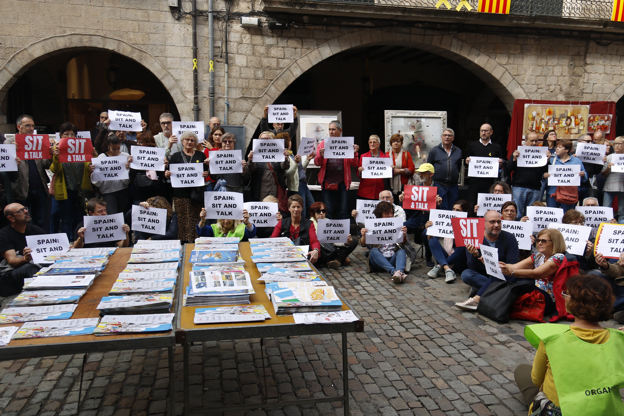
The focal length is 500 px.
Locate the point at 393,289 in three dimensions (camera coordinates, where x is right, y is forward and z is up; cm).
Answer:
(110, 672, -109)

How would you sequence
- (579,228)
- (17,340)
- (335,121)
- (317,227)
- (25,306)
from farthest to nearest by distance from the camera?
(335,121) → (317,227) → (579,228) → (25,306) → (17,340)

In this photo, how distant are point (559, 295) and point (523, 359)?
119 cm

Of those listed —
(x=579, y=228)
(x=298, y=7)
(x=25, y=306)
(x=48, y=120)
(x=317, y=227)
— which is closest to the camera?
(x=25, y=306)

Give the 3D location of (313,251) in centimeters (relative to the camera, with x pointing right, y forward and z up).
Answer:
(2, 655, -57)

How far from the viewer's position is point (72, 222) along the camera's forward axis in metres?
7.54

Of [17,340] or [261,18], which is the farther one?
[261,18]

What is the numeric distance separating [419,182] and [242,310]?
5856 mm

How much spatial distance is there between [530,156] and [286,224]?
417 cm

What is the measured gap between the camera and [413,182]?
865 centimetres

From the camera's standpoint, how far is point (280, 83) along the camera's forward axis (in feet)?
39.0

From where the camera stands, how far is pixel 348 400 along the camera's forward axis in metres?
3.49

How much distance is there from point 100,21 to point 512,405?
35.3 ft

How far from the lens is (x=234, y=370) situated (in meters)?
4.33

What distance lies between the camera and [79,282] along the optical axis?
3558 mm

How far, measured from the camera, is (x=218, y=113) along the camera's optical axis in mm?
11661

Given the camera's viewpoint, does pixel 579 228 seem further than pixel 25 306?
Yes

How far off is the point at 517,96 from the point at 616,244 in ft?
26.3

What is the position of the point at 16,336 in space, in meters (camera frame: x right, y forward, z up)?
(-1.56, 2.66, -0.68)

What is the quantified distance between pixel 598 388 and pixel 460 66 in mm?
15665

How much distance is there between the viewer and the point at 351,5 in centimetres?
1162

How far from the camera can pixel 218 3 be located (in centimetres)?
1137

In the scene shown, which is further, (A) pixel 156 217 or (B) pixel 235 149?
(B) pixel 235 149
